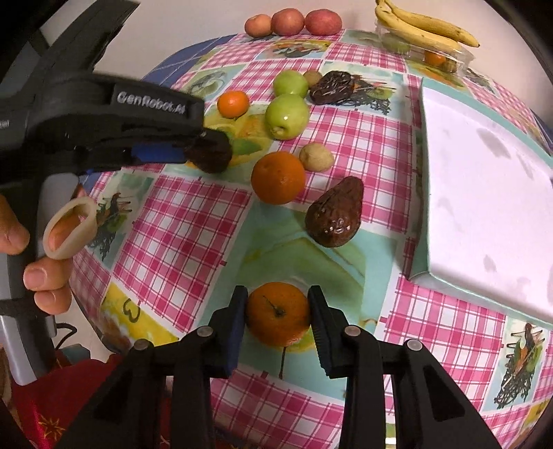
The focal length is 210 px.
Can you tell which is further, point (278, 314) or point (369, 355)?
point (278, 314)

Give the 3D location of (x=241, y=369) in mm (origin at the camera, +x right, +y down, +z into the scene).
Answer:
(-21, 83, 113)

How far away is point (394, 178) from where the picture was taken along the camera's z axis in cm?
14.2

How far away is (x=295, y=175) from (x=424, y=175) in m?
0.09

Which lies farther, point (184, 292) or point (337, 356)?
point (184, 292)

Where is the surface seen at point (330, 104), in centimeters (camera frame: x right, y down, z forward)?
(5.7, -13.7, 18.2)

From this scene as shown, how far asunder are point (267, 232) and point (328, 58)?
0.891 ft

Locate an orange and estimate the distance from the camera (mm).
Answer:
(277, 313), 94 mm

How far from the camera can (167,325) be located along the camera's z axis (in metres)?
0.13

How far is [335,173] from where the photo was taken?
0.15 meters

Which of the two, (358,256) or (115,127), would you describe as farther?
(358,256)

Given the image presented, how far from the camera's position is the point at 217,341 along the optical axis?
0.237 ft

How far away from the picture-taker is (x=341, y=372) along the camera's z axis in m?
0.06

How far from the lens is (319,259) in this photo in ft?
0.44

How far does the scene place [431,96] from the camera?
14.9cm

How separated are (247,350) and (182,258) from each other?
0.277 ft

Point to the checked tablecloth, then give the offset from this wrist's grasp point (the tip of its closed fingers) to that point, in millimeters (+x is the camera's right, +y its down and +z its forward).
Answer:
[180, 221], offset (-82, -50, 39)

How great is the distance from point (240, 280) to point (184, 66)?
49.2 centimetres

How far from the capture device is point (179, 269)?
15.0cm
